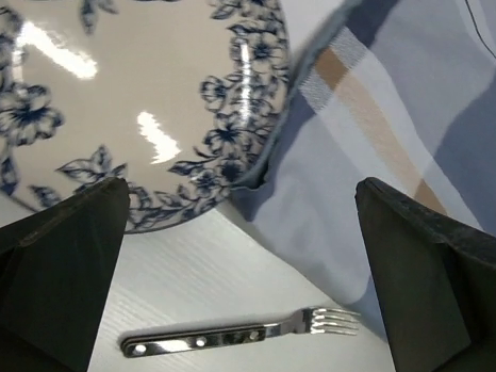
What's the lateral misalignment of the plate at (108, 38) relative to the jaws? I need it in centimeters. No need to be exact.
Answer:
My estimate is 9 cm left.
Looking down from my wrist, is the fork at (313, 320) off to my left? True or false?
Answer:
false
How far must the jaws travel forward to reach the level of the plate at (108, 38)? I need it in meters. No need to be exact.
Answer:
Still 0.13 m.
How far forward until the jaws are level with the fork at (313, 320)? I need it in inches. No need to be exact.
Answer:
1 in forward.
